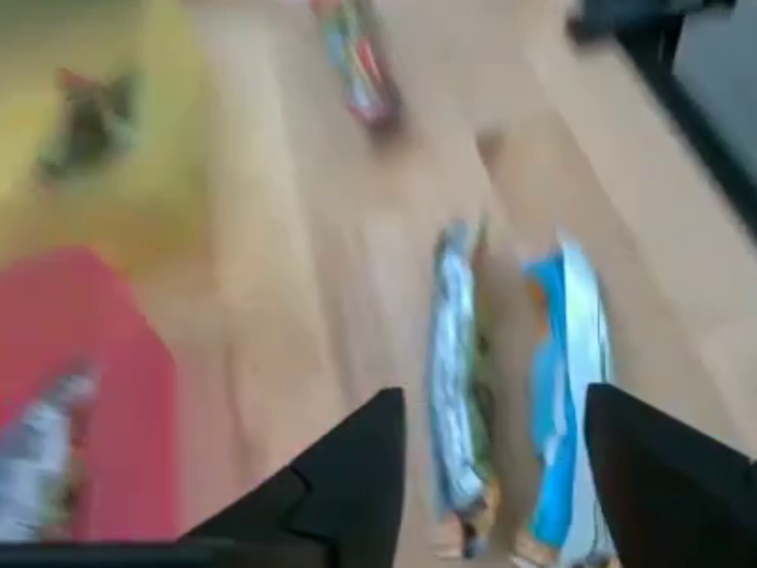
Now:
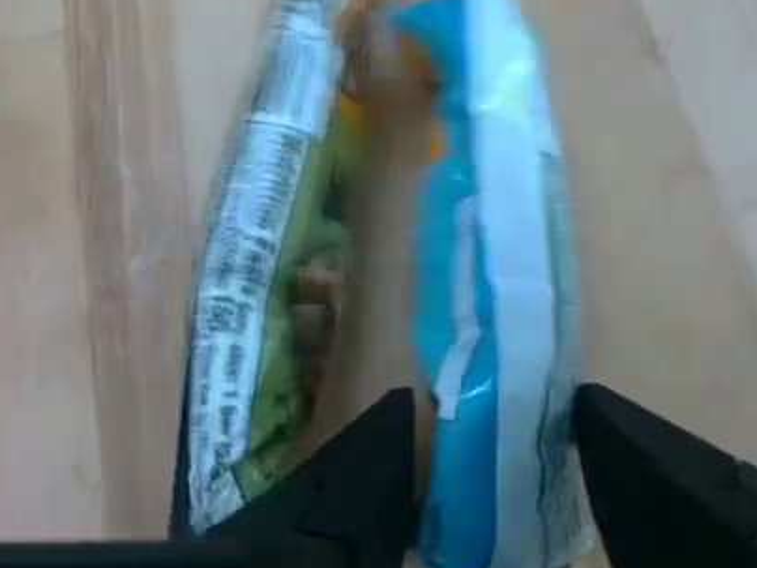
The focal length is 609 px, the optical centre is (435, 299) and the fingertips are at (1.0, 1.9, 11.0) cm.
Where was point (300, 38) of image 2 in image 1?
[451, 269]
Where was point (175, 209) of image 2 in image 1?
[385, 361]
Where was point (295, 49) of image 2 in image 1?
[450, 275]
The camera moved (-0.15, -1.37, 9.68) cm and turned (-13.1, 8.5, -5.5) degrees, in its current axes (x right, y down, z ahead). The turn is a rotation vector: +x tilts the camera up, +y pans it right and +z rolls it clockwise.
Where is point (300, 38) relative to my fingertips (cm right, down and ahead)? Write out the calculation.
Match in image 1: (451, 269)
Lens distortion: small
Without the rotation = (451, 269) rotated by (13.1, -8.5, 5.5) degrees = (369, 122)
Parallax in y = 122 − 38 = 84 px
Pixels from centre = 122 − 299 = -177 px
Depth = (focal length × move down − pixels from centre × move ahead) ÷ parallax = (609 × (-1.37) − (-177) × 9.68) ÷ 84 = (-834.33 − (-1713.36)) ÷ 84 = 879.03 ÷ 84 = 10.5 cm
Right of the camera = (x − centre x) × depth ÷ focal length = (300 − 435) × 10.5 ÷ 609 = -2.3 cm
Down from the camera = (y − centre y) × depth ÷ focal length = (38 − 299) × 10.5 ÷ 609 = -4.5 cm
From the fingertips = (right, down, depth) − fingertips = (-2.3, -4.5, 10.5) − (1.0, 1.9, 11.0) = (-3.3, -6.4, -0.5) cm
If I closed now, would that point be between the fingertips? no
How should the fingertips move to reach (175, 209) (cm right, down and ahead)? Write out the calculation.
Match in image 1: (385, 361)
Lens distortion: small
Without the rotation = (385, 361) rotated by (13.1, -8.5, 5.5) degrees = (292, 211)
Parallax in x = 292 − 175 = 117 px
Pixels from centre = 292 − 435 = -143 px
Depth = (focal length × move right − pixels from centre × move ahead) ÷ parallax = (609 × (-0.15) − (-143) × 9.68) ÷ 117 = (-91.35 − (-1384.24)) ÷ 117 = 1292.89 ÷ 117 = 11.1 cm
Right of the camera = (x − centre x) × depth ÷ focal length = (175 − 435) × 11.1 ÷ 609 = -4.7 cm
Down from the camera = (y − centre y) × depth ÷ focal length = (209 − 299) × 11.1 ÷ 609 = -1.6 cm
From the fingertips = (right, down, depth) − fingertips = (-4.7, -1.6, 11.1) − (1.0, 1.9, 11.0) = (-5.7, -3.5, 0.1) cm
If I closed now, would that point be between the fingertips? no
